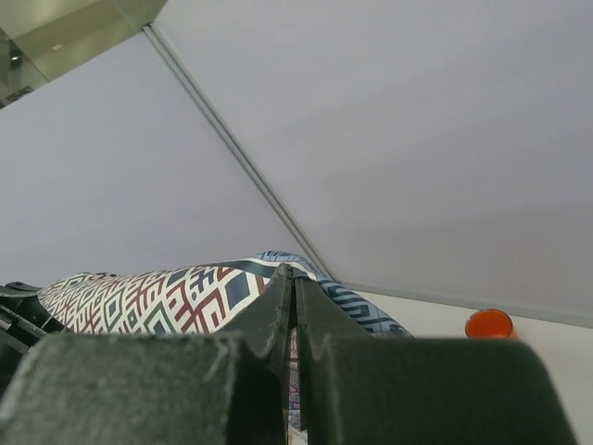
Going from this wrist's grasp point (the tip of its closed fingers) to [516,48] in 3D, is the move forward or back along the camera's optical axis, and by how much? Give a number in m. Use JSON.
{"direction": "forward", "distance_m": 0.321}

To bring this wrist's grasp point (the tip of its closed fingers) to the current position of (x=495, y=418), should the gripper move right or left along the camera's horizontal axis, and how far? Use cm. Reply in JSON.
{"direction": "right", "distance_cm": 1.8}

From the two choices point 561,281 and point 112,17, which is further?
point 112,17

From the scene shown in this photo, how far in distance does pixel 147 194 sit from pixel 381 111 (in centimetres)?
58.3

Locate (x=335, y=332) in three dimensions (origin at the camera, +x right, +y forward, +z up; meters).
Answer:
(0.008, 0.077, -0.023)

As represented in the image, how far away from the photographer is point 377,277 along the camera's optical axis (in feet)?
3.52

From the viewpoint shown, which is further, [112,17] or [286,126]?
[112,17]

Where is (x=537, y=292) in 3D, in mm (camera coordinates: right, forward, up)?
(496, 739, -139)

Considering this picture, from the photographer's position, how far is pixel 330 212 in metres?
0.99

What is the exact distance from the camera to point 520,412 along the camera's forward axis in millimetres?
30

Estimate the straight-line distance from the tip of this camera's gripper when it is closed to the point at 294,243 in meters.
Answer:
1.02

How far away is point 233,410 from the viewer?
0.03 meters

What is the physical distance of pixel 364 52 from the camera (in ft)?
1.98

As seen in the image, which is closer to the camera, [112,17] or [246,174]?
[246,174]

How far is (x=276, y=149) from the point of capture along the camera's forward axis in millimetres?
935

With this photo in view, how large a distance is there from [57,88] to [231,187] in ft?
1.50

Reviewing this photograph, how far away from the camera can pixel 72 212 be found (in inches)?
30.99

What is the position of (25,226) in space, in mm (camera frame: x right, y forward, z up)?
(-562, 736, -3)

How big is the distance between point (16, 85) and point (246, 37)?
10.011 ft

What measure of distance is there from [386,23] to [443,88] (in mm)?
133

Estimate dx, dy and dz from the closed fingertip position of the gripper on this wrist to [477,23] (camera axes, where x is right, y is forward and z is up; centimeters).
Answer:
(24.1, 32.7, 28.6)

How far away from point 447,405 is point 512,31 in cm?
57.0

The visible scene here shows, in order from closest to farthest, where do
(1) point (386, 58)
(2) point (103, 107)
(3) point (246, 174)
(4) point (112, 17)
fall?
(1) point (386, 58) → (2) point (103, 107) → (3) point (246, 174) → (4) point (112, 17)

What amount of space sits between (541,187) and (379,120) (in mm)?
296

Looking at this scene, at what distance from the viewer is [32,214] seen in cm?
74.3

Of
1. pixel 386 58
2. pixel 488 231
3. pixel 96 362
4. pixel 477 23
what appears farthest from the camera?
pixel 488 231

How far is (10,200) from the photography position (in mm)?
722
